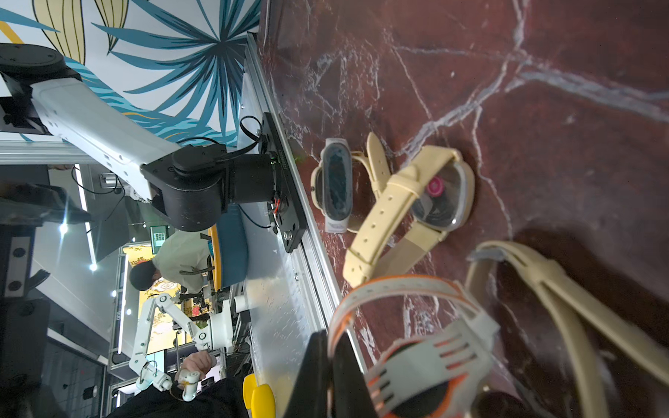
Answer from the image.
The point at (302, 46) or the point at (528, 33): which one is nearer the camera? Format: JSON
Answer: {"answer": "point at (528, 33)"}
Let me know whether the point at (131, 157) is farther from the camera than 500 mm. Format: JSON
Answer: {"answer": false}
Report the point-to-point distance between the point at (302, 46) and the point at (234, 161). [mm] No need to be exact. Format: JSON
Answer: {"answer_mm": 144}
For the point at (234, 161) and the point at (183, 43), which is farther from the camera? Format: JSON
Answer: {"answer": "point at (183, 43)"}
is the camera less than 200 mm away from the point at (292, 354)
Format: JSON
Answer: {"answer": false}
